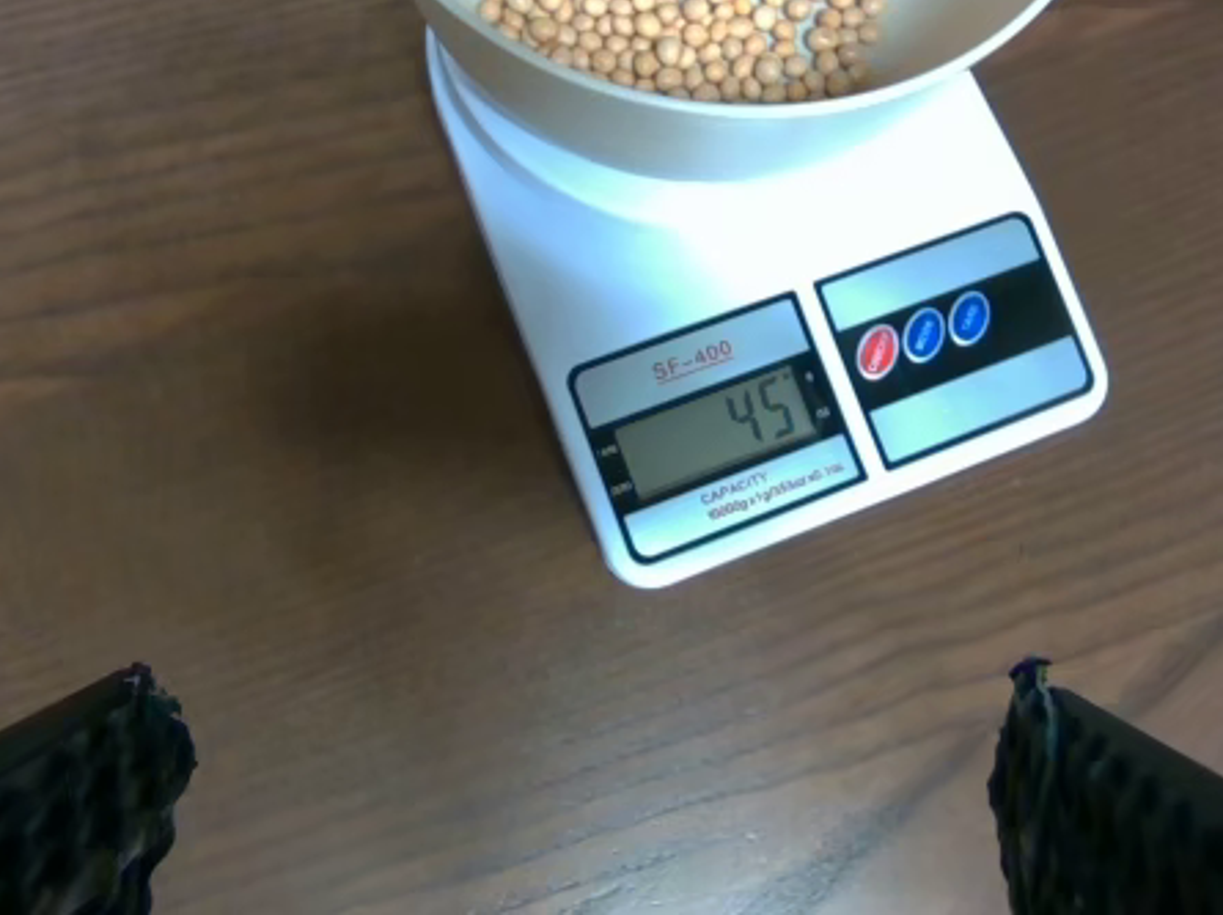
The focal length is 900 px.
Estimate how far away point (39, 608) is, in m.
0.236
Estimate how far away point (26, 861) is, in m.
0.076
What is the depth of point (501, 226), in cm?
24.5
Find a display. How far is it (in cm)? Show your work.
Position in the image: (735, 424)
Edge pixels: (629, 465), (803, 398)
Size in pixels = sqrt((803 - 629)^2 + (465 - 398)^2) = 186 px
Physical size ≈ 5.1 cm
Distance = focal length * physical size / size in pixels = 900 * 5.1 / 186 = 24.7 cm
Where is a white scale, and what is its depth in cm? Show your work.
Position in the image: (806, 333)
Edge pixels: (520, 323), (1002, 136)
Size in pixels = sqrt((1002 - 520)^2 + (323 - 136)^2) = 517 px
Physical size ≈ 15.0 cm
Distance = focal length * physical size / size in pixels = 900 * 15.0 / 517 = 26.1 cm
